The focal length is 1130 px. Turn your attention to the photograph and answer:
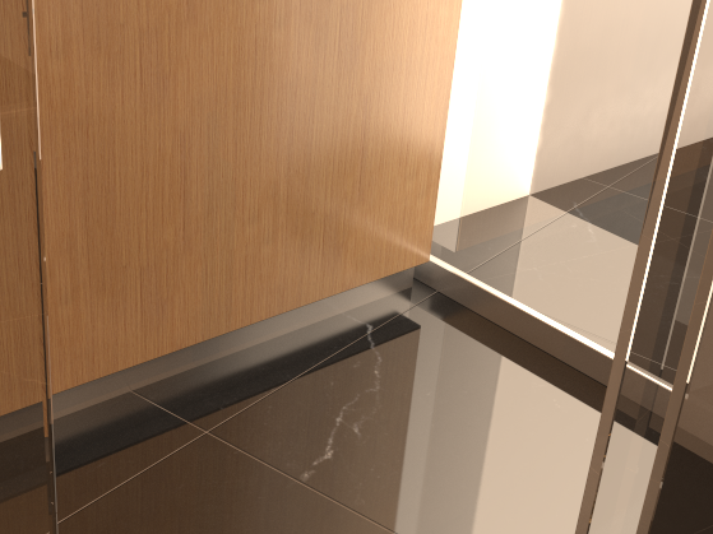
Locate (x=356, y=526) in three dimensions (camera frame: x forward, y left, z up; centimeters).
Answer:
(221, 0, -51)

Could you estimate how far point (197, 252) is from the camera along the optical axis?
2.46 m

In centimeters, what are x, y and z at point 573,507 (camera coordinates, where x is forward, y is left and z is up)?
(231, -45, -50)

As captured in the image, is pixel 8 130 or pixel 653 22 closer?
pixel 8 130

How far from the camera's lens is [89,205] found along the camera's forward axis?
7.30ft

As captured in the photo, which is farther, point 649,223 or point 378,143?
point 378,143

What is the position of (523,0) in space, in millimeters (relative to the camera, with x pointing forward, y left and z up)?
(2646, -394, 628)

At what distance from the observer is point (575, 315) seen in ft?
9.08

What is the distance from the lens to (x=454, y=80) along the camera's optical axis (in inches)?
113

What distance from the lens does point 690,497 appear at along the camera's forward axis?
1584 millimetres

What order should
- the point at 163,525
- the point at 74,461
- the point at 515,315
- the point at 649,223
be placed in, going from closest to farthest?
the point at 649,223 → the point at 163,525 → the point at 74,461 → the point at 515,315

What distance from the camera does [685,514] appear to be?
1.60 metres

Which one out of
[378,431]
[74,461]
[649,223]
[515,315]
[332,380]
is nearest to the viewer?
[649,223]

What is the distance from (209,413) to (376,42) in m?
0.91

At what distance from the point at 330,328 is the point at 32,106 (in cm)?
223

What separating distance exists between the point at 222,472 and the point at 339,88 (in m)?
0.88

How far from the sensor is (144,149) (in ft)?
7.42

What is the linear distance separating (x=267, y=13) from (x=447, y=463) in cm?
101

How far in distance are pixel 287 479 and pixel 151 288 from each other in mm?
493

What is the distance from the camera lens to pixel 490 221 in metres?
2.91

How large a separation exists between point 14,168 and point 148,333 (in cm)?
181

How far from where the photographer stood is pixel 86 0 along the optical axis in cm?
205

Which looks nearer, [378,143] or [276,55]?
[276,55]
